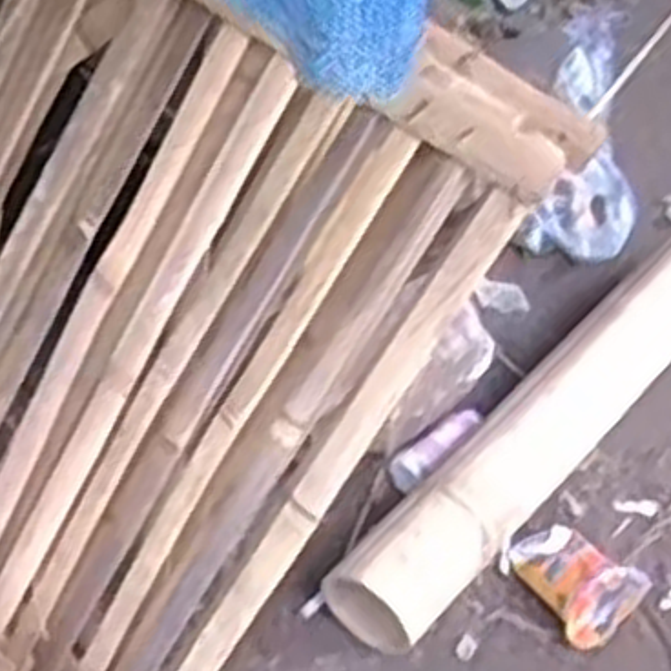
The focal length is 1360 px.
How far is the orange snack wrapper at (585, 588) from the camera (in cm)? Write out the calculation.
Edges: (513, 540), (617, 631)
Real size ≈ 10.4 cm
Size in the image = √((617 − 513)² + (631 − 540)²) = 138 px
Distance = focal length × real size / size in the image = 1360 × 10.4 / 138 = 102.5 cm
